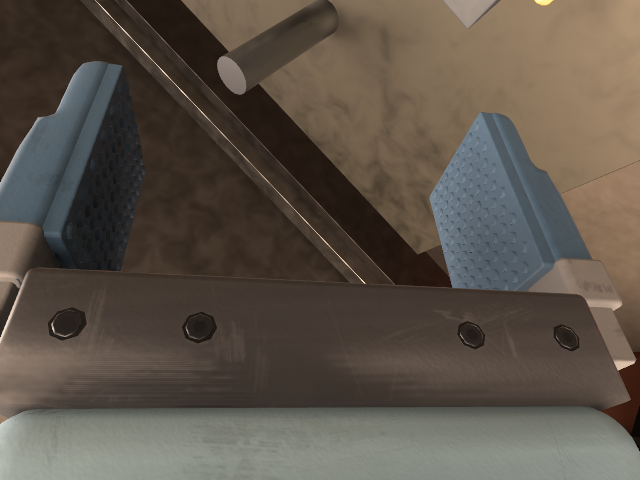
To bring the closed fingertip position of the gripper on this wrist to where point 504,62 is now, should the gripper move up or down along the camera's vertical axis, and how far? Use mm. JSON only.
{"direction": "up", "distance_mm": 211}

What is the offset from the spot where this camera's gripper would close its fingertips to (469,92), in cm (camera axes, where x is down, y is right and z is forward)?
(-19.1, 22.8, 50.7)

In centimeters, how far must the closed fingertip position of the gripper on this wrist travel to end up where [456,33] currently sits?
56.3

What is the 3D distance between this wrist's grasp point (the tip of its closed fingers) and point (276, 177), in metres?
0.998

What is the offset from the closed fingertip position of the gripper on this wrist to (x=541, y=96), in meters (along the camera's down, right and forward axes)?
(-0.164, 0.303, 0.445)

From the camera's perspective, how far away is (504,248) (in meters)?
0.105

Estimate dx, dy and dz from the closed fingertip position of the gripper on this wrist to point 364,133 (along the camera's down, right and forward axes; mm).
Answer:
(-177, 91, 698)

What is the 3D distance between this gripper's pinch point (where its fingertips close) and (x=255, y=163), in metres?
0.998

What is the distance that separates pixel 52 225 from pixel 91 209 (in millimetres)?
12

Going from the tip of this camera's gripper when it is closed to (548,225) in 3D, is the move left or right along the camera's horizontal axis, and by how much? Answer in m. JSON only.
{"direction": "right", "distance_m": 0.057}

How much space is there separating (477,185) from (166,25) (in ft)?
3.807

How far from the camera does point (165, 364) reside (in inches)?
2.30

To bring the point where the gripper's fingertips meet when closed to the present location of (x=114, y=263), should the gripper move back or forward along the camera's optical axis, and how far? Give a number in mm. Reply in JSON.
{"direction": "back", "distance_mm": 21}

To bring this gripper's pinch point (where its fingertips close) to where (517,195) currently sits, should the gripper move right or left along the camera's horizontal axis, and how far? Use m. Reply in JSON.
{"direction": "right", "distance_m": 0.052}

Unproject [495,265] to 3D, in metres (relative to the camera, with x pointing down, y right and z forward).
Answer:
(0.007, 0.045, 0.109)

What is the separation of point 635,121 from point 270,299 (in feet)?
2.045

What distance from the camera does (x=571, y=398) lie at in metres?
0.067

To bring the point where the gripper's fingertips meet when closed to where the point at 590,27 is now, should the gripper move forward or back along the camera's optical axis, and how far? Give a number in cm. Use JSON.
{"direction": "forward", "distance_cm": 36.2}

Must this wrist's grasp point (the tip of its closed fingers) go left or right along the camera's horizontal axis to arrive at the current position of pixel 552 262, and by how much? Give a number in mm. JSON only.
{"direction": "right", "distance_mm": 55}

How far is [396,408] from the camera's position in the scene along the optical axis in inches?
2.50
